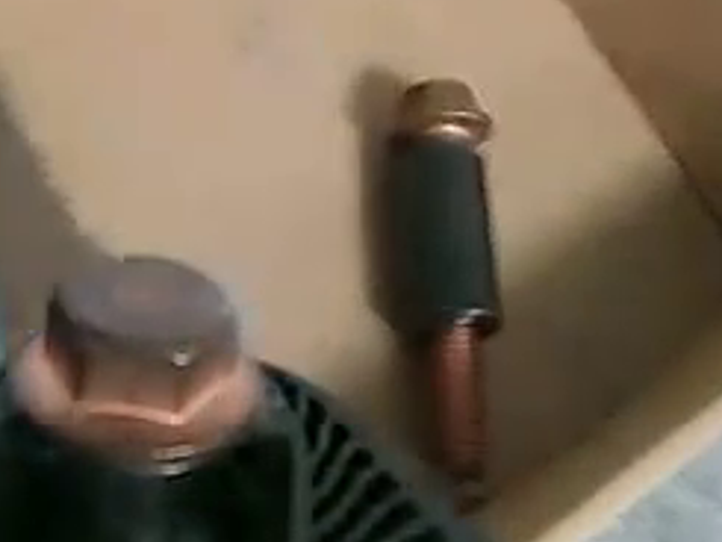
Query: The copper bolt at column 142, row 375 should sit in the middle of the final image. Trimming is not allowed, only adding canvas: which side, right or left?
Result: left
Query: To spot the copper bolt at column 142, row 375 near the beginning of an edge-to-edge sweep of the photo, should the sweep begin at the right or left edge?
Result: left
